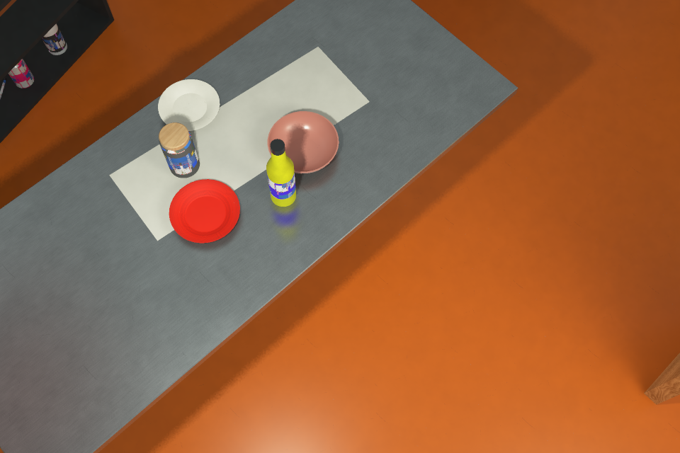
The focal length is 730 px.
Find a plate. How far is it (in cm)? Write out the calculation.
Pixel: (204, 211)
Endpoints: (169, 210), (239, 210)
Apparent size = 239 − 169 = 70 px
Real size ≈ 16.0 cm
Distance from the camera = focal length × real size / apparent size = 730 × 16.0 / 70 = 166.9 cm
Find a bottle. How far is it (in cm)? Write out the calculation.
Pixel: (280, 175)
Endpoints: (267, 174), (294, 171)
Apparent size = √((294 − 267)² + (174 − 171)²) = 27 px
Real size ≈ 5.8 cm
Distance from the camera = focal length × real size / apparent size = 730 × 5.8 / 27 = 156.8 cm
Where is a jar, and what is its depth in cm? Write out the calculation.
Pixel: (178, 150)
Endpoints: (164, 155), (193, 145)
Apparent size = √((193 − 164)² + (155 − 145)²) = 31 px
Real size ≈ 6.7 cm
Distance from the camera = focal length × real size / apparent size = 730 × 6.7 / 31 = 157.8 cm
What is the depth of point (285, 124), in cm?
174.9
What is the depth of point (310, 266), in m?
1.635
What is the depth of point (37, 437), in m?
1.469
